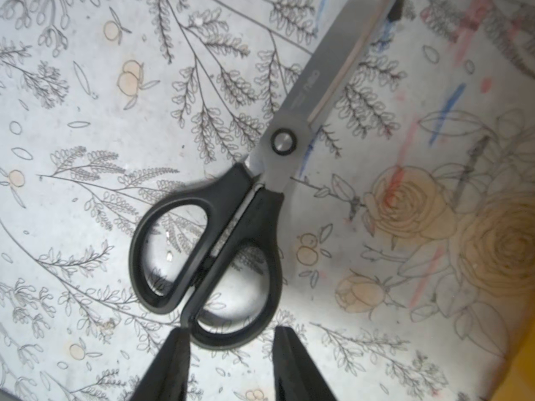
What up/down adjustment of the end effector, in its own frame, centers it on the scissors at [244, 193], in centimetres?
3.1cm up
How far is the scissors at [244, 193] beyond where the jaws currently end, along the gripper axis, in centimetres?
4.0cm
